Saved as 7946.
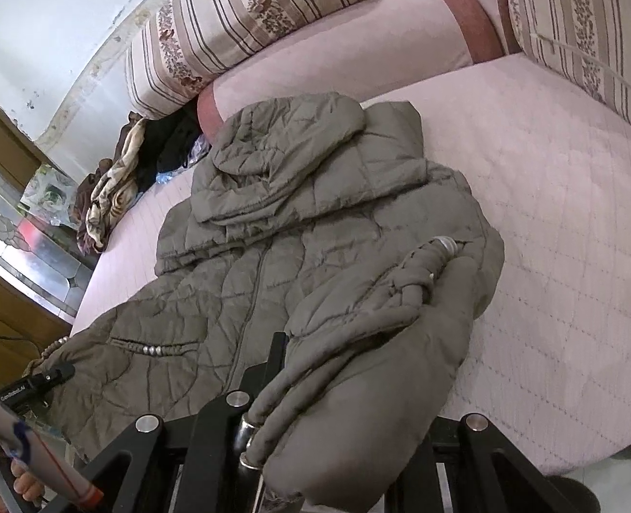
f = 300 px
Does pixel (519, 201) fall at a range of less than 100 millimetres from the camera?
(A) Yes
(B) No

(B) No

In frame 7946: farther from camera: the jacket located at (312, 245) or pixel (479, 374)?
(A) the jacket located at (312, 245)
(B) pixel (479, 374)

(A) the jacket located at (312, 245)

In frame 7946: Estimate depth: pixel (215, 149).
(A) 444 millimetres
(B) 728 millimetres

(A) 444 millimetres

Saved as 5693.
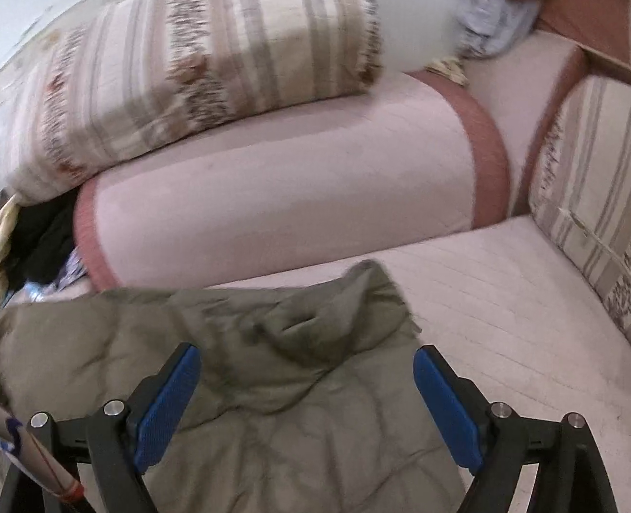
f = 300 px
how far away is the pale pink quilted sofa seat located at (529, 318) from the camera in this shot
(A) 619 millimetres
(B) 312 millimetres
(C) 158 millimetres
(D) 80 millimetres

(B) 312 millimetres

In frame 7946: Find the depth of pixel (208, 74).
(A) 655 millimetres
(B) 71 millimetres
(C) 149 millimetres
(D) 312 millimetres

(A) 655 millimetres

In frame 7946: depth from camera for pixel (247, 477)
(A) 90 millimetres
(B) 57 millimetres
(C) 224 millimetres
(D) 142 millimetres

(B) 57 millimetres

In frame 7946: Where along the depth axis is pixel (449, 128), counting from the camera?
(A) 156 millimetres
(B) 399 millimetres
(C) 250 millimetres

(B) 399 millimetres

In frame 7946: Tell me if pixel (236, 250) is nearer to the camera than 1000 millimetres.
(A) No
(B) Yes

(B) Yes

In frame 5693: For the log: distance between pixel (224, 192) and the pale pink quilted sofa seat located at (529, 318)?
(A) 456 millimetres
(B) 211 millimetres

(A) 456 millimetres

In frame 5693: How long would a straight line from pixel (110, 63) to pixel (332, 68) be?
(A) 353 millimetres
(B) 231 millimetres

(A) 353 millimetres

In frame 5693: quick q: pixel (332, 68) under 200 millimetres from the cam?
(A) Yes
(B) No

(B) No

